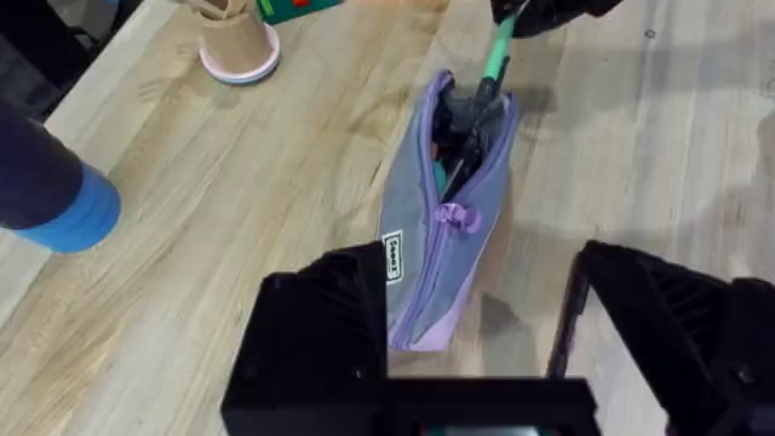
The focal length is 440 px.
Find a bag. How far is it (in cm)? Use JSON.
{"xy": [434, 234], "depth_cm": 30.1}
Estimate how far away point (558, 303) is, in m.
0.379
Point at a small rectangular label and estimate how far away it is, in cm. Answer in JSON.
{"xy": [396, 270], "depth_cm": 32.7}
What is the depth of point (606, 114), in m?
0.454
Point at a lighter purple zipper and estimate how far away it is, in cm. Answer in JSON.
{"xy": [402, 339], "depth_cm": 32.7}
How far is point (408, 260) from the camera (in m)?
0.318
